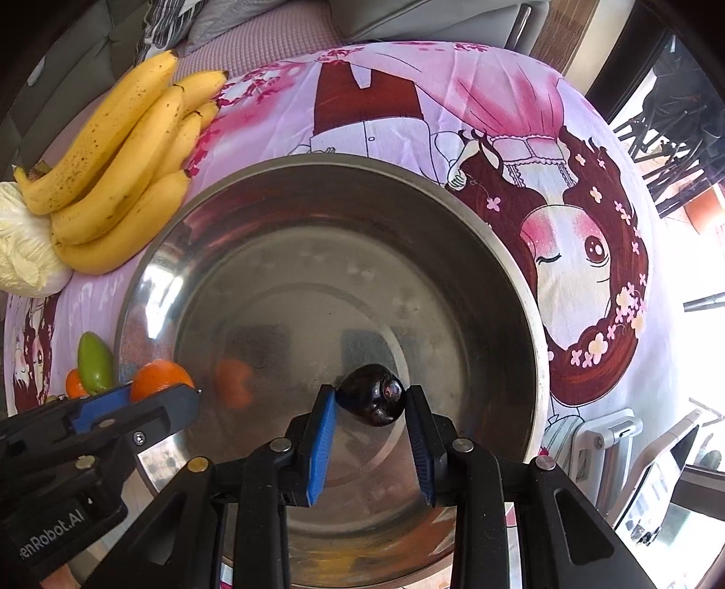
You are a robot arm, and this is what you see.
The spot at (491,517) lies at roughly 4.7cm from the camera.
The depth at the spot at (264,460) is 7.0cm.
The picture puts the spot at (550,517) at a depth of 4.4cm.
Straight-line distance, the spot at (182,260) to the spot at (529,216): 21.0cm.
